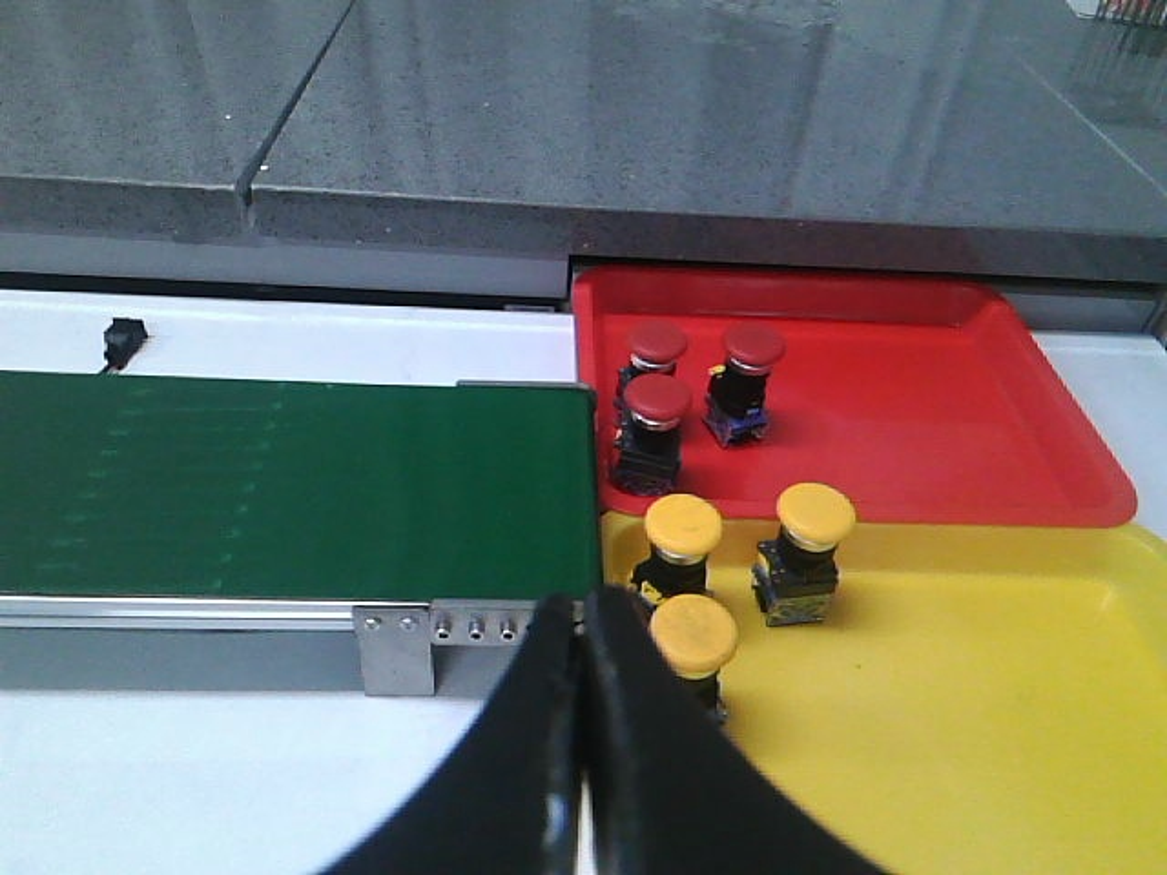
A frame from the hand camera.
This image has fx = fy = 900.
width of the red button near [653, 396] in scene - 1.4 in
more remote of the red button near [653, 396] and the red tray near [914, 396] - the red tray
